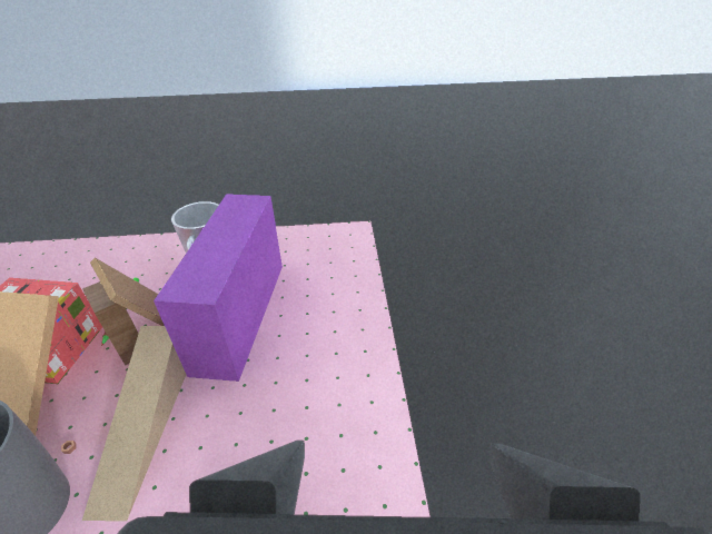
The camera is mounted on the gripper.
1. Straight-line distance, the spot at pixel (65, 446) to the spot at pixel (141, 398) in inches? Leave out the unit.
4.0
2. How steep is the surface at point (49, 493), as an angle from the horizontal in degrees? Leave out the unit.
86
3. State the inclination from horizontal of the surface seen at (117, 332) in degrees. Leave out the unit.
90
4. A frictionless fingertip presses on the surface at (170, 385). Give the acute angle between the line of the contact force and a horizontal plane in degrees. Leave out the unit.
0
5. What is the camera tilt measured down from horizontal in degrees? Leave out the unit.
39
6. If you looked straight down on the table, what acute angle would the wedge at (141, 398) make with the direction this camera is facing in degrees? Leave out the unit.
2
